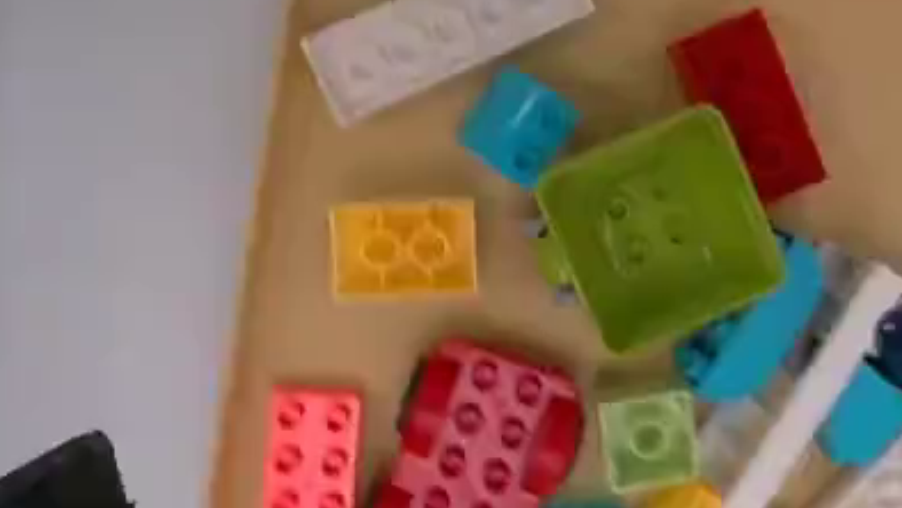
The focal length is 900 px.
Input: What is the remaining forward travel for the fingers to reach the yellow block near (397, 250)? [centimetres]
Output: About 18.3 centimetres.
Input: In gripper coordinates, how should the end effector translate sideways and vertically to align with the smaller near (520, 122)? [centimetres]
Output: The alignment correction needed for the smaller near (520, 122) in the tool frame is 1.2 centimetres left and 4.5 centimetres down.
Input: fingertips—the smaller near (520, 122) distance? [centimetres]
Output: The gap is 19.9 centimetres.
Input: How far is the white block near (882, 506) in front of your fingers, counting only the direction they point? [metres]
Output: I'd say 0.167 metres.
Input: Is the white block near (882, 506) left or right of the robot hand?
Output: Right, I think.
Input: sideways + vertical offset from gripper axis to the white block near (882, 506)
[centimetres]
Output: To center the white block near (882, 506) on the tool axis, the gripper moves 11.9 centimetres right and 18.8 centimetres down.
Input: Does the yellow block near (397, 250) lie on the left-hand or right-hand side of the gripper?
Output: Hmm, left.
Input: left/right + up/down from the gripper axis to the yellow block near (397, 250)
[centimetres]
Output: It's 5.4 centimetres left and 8.7 centimetres down in the gripper's frame.
